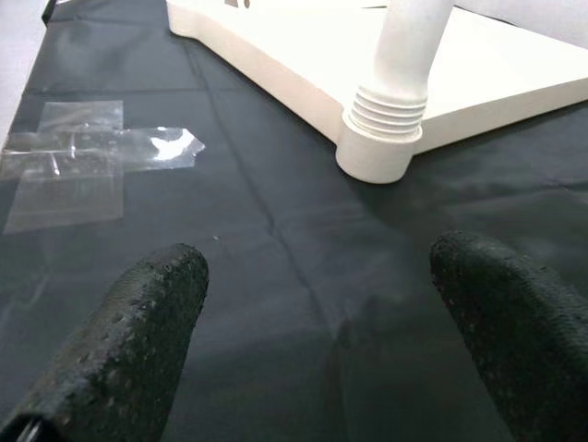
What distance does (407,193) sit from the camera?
25.7 cm

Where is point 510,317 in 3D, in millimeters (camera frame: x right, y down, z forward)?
(41, 18, 70)

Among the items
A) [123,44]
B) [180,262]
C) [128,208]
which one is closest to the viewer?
[180,262]

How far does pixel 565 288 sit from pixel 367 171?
0.19 meters

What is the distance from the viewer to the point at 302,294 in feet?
0.60

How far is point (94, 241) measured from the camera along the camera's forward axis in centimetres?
19.0

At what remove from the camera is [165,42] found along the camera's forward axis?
42.9 cm

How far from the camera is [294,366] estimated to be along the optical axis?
0.515 feet

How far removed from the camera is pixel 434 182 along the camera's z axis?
0.27 m

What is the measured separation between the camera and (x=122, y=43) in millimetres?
408

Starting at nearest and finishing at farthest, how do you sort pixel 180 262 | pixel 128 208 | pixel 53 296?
pixel 180 262 < pixel 53 296 < pixel 128 208

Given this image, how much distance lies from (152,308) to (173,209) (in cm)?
15.5

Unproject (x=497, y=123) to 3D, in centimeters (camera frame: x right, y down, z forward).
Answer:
(18.5, -8.8, 33.5)

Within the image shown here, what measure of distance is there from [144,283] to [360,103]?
19.3 cm

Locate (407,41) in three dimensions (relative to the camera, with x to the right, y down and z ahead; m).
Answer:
(0.062, -0.097, 0.200)

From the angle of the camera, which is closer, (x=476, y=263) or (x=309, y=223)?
(x=476, y=263)

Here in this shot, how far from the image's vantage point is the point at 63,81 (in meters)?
0.32

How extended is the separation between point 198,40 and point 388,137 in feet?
1.03

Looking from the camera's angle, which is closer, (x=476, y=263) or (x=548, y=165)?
(x=476, y=263)

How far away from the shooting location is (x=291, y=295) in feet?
0.59

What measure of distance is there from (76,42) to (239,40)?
0.591 feet

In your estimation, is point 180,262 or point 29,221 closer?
point 180,262

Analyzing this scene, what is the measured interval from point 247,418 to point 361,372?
5.1cm
